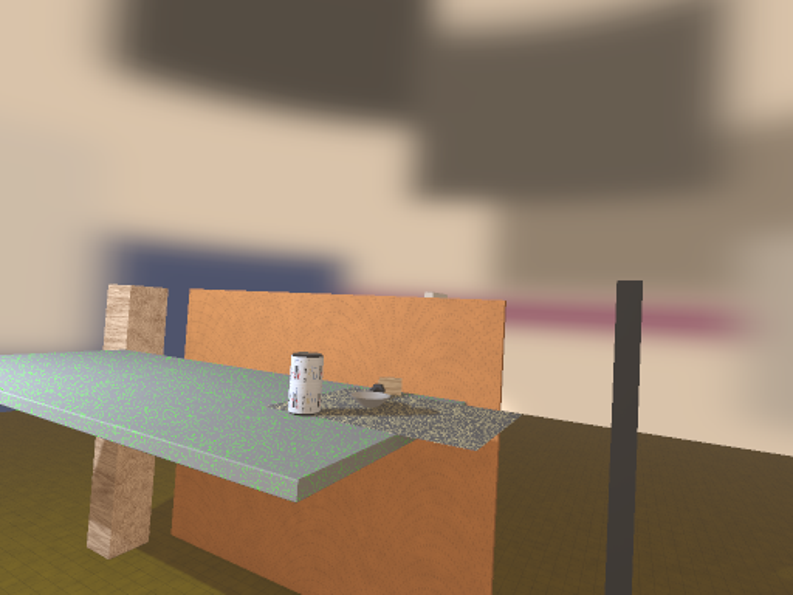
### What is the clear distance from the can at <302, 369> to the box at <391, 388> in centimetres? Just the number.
26

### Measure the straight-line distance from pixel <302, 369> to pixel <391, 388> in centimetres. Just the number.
35

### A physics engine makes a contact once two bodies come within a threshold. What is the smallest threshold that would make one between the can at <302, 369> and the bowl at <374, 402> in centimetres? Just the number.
9

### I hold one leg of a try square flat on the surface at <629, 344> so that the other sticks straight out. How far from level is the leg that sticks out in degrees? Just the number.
0

